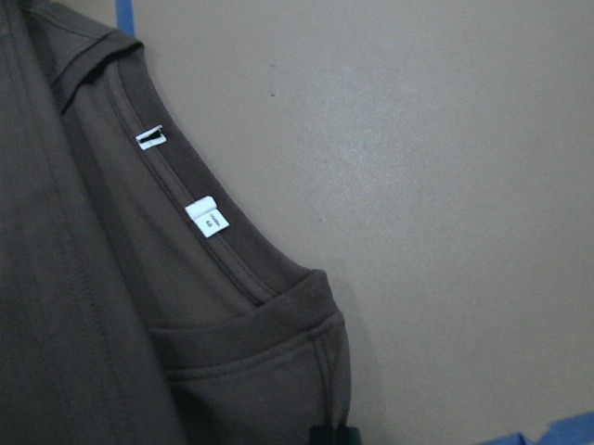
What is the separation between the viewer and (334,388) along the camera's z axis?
0.575 feet

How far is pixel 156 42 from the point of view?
274mm

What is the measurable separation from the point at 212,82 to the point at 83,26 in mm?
92

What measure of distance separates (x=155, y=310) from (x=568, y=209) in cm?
21.0

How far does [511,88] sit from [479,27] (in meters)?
0.05

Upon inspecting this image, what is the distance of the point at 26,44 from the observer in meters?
0.25

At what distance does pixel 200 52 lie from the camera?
26.9 centimetres

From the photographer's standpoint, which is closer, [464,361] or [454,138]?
[464,361]

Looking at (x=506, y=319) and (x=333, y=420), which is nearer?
(x=333, y=420)

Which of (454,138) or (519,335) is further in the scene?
(454,138)

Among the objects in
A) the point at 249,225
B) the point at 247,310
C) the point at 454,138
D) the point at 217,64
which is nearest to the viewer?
the point at 247,310

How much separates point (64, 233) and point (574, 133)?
272 mm

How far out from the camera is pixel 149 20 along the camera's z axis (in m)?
0.28

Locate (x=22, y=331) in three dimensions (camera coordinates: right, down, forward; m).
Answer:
(-0.120, 0.048, 0.186)

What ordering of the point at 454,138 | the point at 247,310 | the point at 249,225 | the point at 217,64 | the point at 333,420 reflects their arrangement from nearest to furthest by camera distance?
the point at 333,420 < the point at 247,310 < the point at 249,225 < the point at 454,138 < the point at 217,64

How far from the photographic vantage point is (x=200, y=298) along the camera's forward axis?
0.646 feet

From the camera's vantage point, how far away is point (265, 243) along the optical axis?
8.16 inches

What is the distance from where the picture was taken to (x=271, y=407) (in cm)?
17.1

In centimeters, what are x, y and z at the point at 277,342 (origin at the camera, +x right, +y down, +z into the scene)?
(-0.8, 5.1, 18.0)

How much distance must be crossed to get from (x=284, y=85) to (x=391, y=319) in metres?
0.15

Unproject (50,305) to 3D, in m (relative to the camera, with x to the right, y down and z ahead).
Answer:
(-0.108, 0.037, 0.186)

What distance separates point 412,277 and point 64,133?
195 mm

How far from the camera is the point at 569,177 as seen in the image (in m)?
0.23
